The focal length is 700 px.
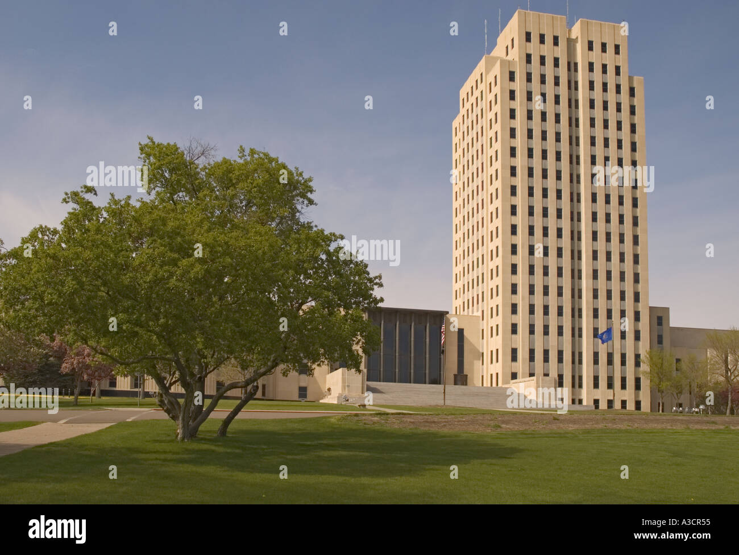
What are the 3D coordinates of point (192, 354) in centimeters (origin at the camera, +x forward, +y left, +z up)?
(2492, 633, -276)

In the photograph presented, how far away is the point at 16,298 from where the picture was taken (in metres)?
21.8

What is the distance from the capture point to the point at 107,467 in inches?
749

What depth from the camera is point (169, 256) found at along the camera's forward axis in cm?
2214

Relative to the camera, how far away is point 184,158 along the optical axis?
29.3 metres

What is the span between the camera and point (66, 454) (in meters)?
21.9

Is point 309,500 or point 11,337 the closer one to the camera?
point 309,500

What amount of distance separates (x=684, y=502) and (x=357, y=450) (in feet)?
43.0

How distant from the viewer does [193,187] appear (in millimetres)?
30250

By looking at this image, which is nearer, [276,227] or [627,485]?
[627,485]

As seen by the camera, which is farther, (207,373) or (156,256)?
(207,373)

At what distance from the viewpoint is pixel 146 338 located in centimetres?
2169

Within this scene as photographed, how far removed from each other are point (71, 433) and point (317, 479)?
53.9 ft

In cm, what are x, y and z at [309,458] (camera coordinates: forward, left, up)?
(2311, 199, -602)

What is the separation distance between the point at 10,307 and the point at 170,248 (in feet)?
17.4

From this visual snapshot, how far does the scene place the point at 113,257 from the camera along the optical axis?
21562mm

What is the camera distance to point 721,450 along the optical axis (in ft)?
93.2

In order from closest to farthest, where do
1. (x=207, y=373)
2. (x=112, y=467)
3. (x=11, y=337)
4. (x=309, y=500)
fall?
(x=309, y=500) < (x=112, y=467) < (x=207, y=373) < (x=11, y=337)

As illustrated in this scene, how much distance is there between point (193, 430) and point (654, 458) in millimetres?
17312

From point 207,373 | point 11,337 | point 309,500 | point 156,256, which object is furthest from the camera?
point 11,337

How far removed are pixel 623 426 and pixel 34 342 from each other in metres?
30.7

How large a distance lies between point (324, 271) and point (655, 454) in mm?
14528

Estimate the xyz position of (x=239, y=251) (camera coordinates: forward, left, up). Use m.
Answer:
(23.98, 4.50, 0.89)
